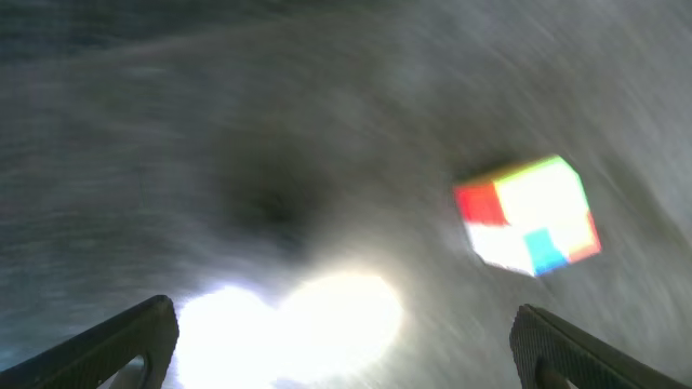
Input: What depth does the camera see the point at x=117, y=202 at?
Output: ~20.5 cm
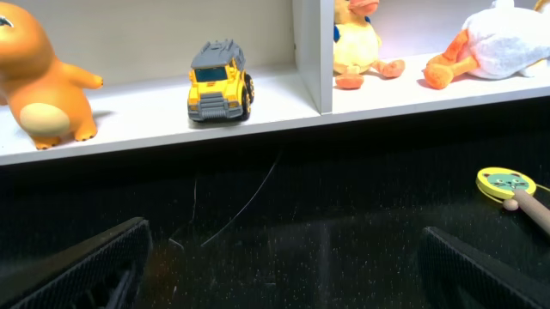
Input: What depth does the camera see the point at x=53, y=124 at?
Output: ~28.1 cm
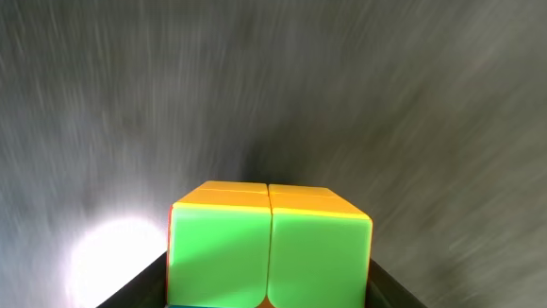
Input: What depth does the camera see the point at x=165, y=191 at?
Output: ~16.2 cm
